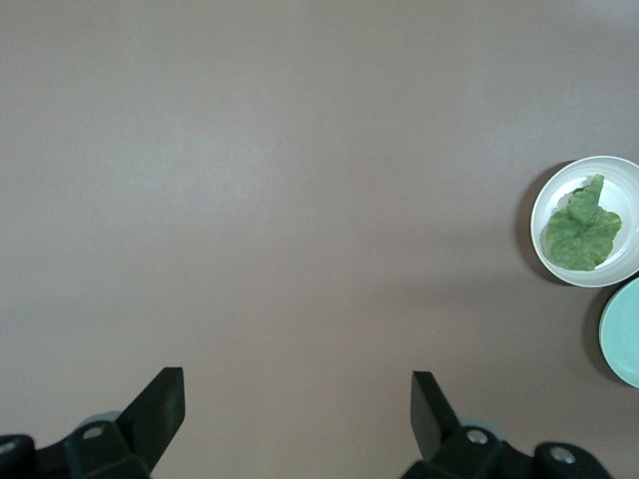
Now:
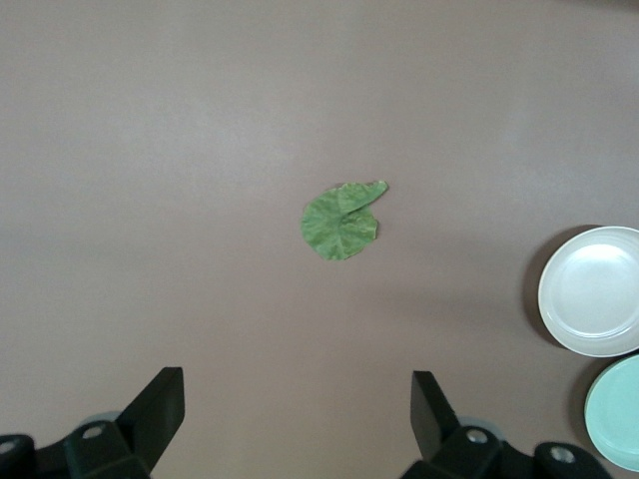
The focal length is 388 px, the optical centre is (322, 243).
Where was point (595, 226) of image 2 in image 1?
[572, 160]
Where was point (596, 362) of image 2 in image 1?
[604, 290]
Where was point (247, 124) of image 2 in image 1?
[221, 127]
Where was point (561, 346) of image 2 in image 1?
[566, 284]
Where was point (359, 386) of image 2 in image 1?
[378, 361]
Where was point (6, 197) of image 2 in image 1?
[3, 242]
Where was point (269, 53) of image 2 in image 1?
[229, 56]
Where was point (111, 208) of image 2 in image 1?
[105, 233]
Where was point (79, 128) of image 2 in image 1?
[61, 162]
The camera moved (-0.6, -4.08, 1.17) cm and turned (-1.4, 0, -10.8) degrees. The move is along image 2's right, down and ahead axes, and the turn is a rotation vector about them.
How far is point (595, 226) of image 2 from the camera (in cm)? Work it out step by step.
Match in image 1: (572, 160)
Lens distortion: small
Corrected for the turn = (572, 160) rotated by (1.4, 0, 10.8) degrees = (585, 199)
Shift in y = 199 - 226 = -27 px
Pixels from centre = 199 - 243 = -44 px
Depth = (focal length * move down - pixels from centre * move ahead) / shift = (388 * (-4.08) - (-44) * 1.17) / (-27) = (-1583.04 - (-51.48)) / (-27) = -1531.56 / (-27) = 56.7 cm
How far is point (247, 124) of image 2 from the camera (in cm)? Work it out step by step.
Match in image 1: (221, 127)
Lens distortion: small
Corrected for the turn = (221, 127) rotated by (1.4, 0, 10.8) degrees = (245, 100)
Shift in y = 100 - 124 = -24 px
Pixels from centre = 100 - 243 = -143 px
Depth = (focal length * move down - pixels from centre * move ahead) / shift = (388 * (-4.08) - (-143) * 1.17) / (-24) = (-1583.04 - (-167.31)) / (-24) = -1415.73 / (-24) = 59.0 cm
